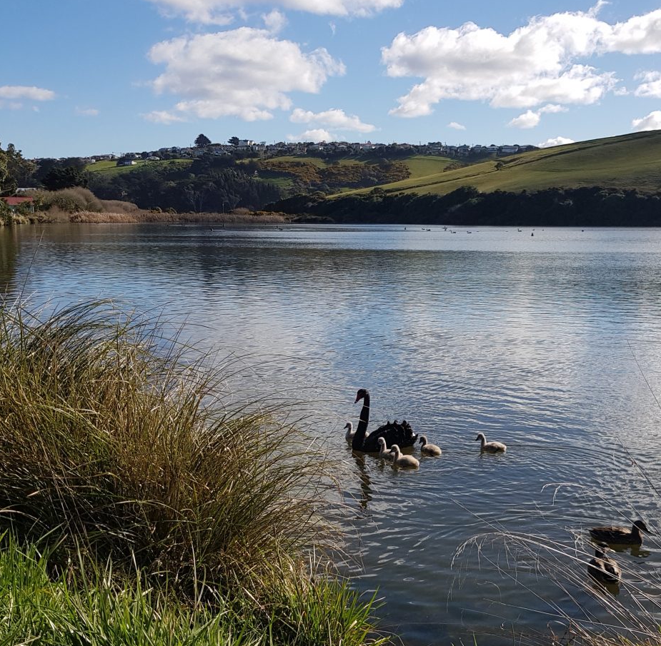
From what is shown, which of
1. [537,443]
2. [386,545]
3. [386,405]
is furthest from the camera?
[386,405]

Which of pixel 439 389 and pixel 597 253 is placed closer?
pixel 439 389

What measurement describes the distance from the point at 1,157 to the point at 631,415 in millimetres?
71750

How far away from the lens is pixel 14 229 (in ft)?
229

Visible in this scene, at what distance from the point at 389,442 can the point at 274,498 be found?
5072mm

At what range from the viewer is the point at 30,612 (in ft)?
12.7

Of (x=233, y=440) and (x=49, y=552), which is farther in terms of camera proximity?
(x=233, y=440)

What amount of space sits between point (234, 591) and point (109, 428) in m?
1.59

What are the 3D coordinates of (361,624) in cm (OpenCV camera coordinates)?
(22, 211, 515)

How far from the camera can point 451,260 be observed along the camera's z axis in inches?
1881

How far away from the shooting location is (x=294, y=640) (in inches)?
178

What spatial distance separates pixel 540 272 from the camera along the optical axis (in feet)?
131

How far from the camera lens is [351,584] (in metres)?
6.48

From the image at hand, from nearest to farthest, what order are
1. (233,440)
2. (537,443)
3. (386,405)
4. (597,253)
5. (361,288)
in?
(233,440), (537,443), (386,405), (361,288), (597,253)

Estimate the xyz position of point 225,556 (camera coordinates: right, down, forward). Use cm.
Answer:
(-74, 164, 519)

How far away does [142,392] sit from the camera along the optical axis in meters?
6.70

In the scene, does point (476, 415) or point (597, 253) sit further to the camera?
point (597, 253)

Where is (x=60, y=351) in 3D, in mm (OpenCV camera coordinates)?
(-2738, 290, 7525)

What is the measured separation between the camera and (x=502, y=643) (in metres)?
5.72

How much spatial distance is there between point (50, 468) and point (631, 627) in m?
4.57

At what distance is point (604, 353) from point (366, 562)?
12.2 meters

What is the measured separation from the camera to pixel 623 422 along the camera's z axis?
11848mm

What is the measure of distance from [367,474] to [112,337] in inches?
150
